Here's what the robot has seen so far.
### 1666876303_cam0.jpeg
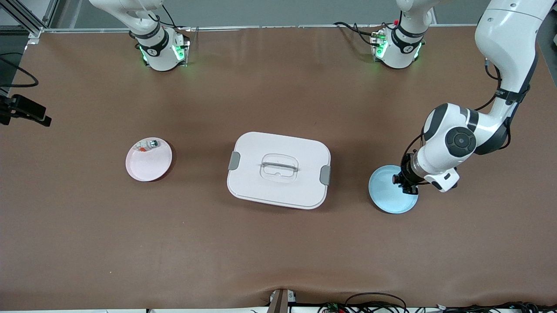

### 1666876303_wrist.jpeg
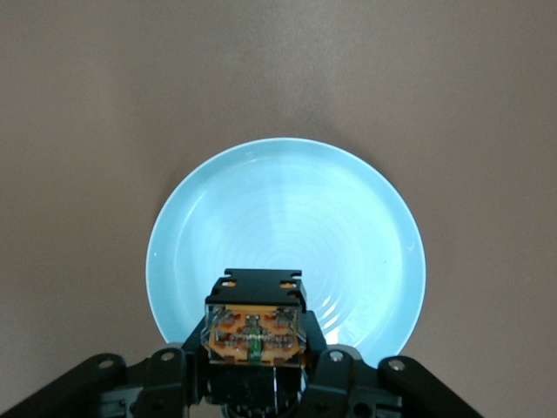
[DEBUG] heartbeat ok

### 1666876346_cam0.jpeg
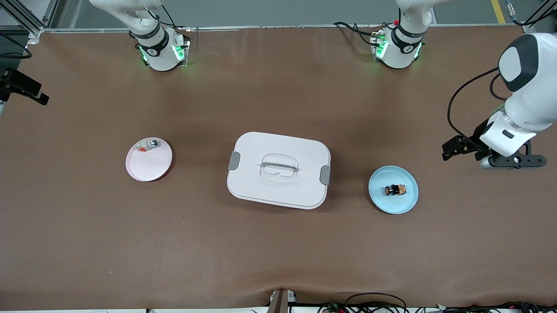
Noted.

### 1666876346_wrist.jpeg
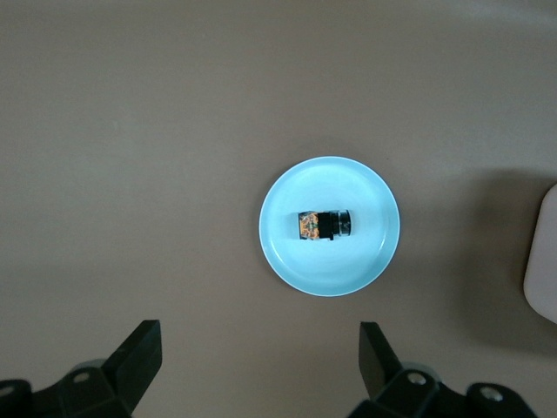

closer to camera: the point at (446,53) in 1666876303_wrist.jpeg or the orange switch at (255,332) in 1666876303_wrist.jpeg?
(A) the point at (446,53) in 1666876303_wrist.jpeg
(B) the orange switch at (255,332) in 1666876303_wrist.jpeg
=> (B) the orange switch at (255,332) in 1666876303_wrist.jpeg
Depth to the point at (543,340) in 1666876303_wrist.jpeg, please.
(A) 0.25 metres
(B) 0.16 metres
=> (A) 0.25 metres
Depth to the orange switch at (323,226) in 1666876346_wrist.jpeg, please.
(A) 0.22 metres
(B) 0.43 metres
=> (B) 0.43 metres
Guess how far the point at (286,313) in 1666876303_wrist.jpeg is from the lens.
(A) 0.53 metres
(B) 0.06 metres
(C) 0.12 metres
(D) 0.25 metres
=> (C) 0.12 metres
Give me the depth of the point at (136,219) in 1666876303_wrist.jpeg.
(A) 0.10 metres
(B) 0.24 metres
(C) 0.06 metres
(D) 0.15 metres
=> (B) 0.24 metres
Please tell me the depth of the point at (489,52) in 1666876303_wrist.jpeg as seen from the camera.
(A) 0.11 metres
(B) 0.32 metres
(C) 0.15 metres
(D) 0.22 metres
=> (D) 0.22 metres
